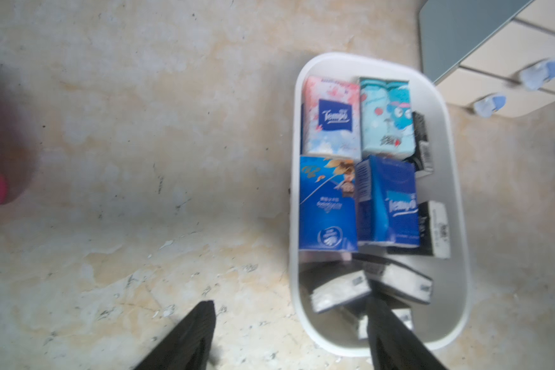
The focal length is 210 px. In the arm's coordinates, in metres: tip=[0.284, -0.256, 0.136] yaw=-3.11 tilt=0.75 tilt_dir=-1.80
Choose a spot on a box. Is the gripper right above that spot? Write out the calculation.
Box: pixel (388, 208)
Where the gripper would land: (265, 276)
Gap right in the image: about 0.095 m
Gap up in the image: about 0.056 m
Image right, in the arm's axes = (cos(yaw), sin(yaw)) = (cos(-3.11), sin(-3.11)) = (-1.000, -0.032)
Image up, in the arm's axes = (-sin(yaw), cos(yaw)) = (0.032, -1.000)
Move = gap right * image right + gap up * image up = 0.095 * (-1.000, -0.032) + 0.056 * (0.032, -1.000) = (-0.093, -0.059) m
Goal = tip + move = (0.284, -0.256) + (-0.093, -0.059) = (0.191, -0.315) m
Distance to move = sqrt((-0.093)^2 + (-0.059)^2) = 0.110 m
Lined up (within 0.02 m)? 0.110 >= 0.02, so no
